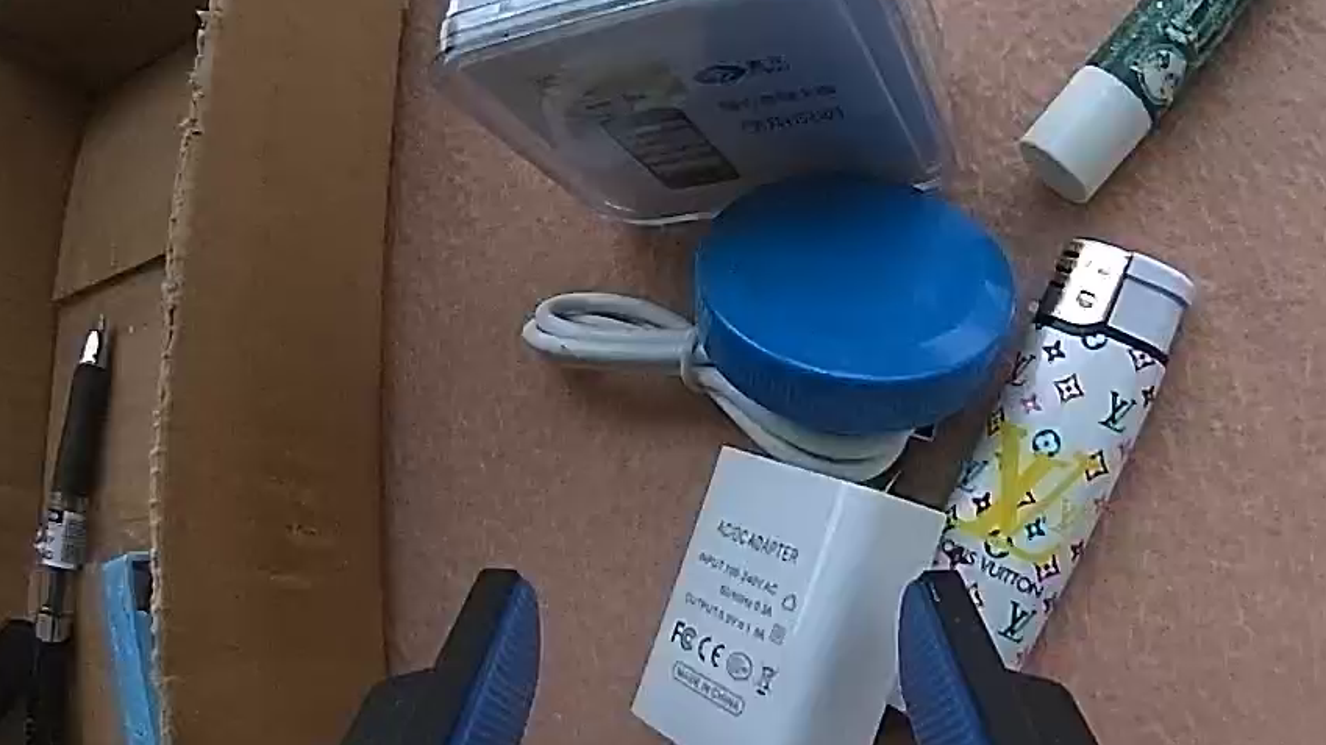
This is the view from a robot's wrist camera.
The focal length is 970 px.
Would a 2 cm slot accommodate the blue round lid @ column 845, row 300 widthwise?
no
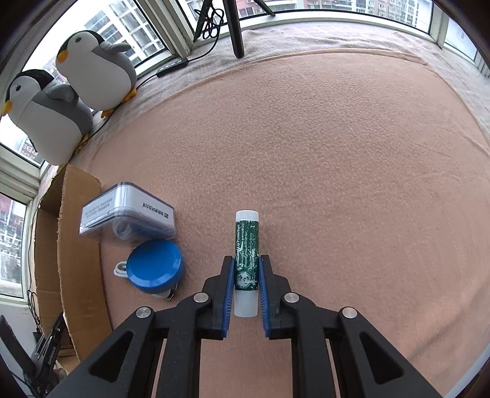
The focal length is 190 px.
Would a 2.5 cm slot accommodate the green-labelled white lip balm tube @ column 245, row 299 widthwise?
yes
